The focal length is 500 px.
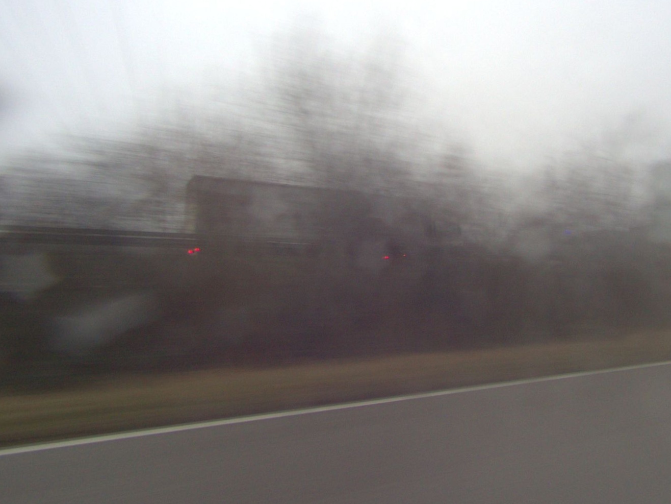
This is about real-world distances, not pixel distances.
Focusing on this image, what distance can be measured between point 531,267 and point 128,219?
1045 cm

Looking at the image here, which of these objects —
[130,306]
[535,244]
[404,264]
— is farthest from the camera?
[535,244]

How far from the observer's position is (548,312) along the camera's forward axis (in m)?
14.6

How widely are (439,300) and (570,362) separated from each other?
5598 millimetres

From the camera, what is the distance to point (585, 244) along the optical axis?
48.4ft

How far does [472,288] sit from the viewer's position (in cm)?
1501

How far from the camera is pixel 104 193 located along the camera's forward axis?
969 centimetres

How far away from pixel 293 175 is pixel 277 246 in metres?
1.95

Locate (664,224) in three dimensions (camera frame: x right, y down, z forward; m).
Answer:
(7.95, -0.64, 11.53)

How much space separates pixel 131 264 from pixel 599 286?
42.0 ft

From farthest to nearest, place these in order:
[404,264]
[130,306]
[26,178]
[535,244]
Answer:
[535,244] > [404,264] > [26,178] > [130,306]

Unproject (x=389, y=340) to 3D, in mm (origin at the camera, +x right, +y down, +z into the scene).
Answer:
(1225, 1898, 11086)

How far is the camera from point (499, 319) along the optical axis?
13231 millimetres

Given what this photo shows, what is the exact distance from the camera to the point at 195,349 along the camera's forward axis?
9493 mm

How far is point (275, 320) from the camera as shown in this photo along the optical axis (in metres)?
9.99

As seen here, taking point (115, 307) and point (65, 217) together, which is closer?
point (65, 217)

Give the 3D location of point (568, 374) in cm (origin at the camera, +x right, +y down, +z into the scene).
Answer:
(346, 174, 716)

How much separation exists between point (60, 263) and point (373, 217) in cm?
612

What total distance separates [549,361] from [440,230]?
8.10 m

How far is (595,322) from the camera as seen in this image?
1250cm

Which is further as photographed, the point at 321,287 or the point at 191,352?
the point at 321,287

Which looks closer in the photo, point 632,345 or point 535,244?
point 632,345

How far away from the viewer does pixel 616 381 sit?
21.7 ft
